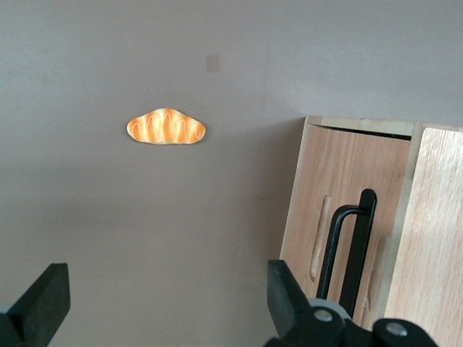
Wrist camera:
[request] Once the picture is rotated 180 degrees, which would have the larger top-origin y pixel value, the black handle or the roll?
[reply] the roll
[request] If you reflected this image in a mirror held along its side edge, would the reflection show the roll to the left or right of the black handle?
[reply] right
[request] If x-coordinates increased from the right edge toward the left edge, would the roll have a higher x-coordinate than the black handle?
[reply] yes
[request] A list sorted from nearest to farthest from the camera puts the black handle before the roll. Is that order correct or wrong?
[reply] correct
